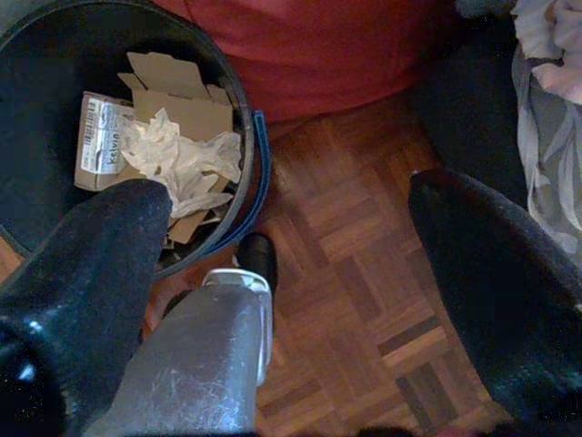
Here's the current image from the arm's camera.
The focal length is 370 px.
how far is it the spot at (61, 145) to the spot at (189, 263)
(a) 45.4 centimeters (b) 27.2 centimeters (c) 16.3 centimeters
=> (b) 27.2 centimeters
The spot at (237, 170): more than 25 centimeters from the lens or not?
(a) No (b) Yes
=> (b) Yes
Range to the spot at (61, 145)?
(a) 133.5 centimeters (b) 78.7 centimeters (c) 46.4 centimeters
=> (c) 46.4 centimeters
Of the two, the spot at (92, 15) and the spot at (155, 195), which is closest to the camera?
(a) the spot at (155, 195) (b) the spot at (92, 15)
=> (a) the spot at (155, 195)
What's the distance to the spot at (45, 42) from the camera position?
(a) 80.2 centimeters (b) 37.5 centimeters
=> (b) 37.5 centimeters
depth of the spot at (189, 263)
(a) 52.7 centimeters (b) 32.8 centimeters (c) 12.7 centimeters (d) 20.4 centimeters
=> (b) 32.8 centimeters
